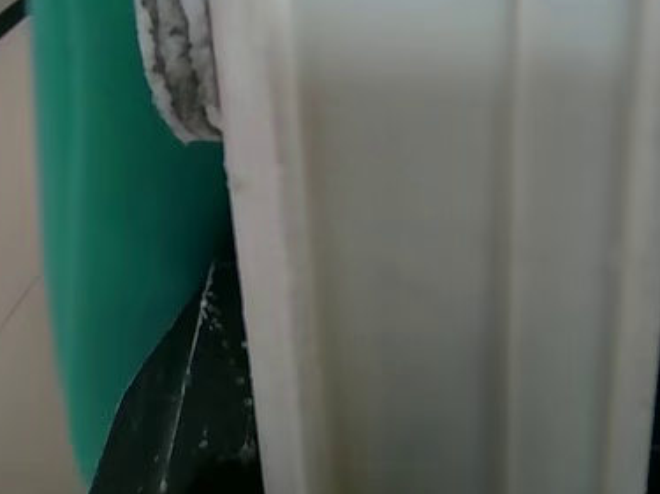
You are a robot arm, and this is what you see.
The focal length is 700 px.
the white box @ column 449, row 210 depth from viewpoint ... 0.055 metres.
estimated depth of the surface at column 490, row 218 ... 0.055 metres.
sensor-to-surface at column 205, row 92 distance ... 0.061 metres.
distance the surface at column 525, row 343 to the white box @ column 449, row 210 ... 0.013 metres.
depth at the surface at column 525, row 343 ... 0.057 metres.
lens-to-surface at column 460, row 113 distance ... 0.053 metres.
